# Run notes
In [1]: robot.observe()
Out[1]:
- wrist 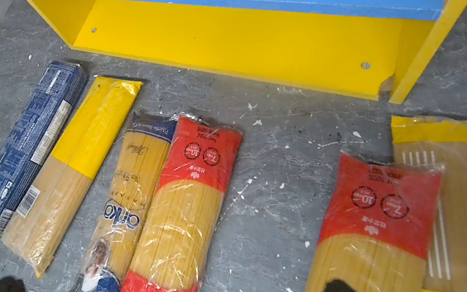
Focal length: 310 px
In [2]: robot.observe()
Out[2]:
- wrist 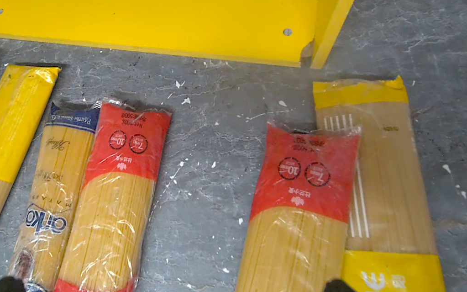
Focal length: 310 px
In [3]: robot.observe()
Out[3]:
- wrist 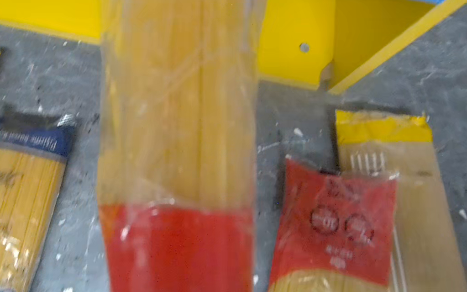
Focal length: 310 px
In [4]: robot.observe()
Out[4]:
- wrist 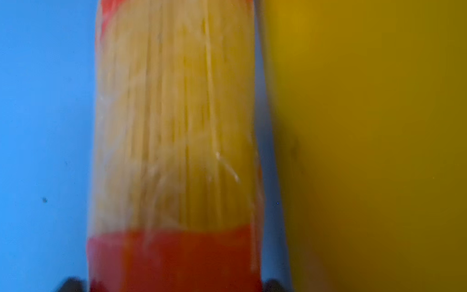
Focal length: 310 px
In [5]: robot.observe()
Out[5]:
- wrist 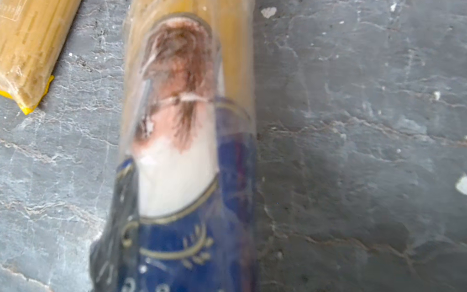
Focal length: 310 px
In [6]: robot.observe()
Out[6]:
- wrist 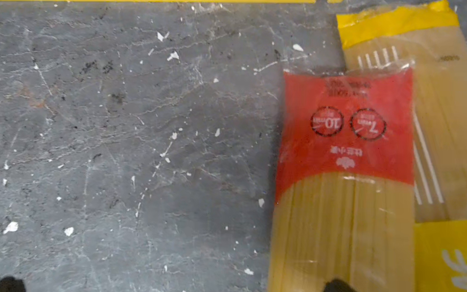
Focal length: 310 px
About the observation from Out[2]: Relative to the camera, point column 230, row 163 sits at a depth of 35.0 centimeters.
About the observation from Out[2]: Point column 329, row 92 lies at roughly 34.6 centimeters from the camera.
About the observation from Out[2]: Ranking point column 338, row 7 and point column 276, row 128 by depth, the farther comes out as point column 276, row 128.
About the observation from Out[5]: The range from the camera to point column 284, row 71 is 16.2 centimeters.
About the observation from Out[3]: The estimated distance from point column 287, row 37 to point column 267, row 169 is 13.0 centimeters.
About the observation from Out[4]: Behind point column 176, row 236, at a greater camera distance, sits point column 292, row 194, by 5.9 centimeters.
